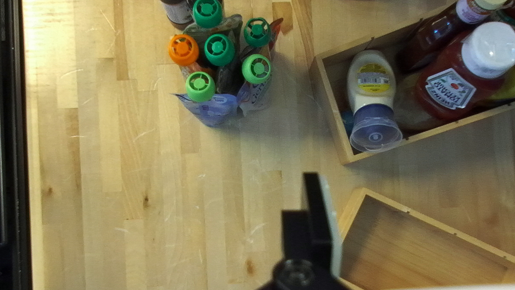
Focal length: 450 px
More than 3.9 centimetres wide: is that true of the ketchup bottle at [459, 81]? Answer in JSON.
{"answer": true}
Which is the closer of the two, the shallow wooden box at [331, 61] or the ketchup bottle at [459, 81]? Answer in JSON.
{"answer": "ketchup bottle"}
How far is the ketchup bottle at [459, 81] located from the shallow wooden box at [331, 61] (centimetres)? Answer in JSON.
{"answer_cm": 17.1}
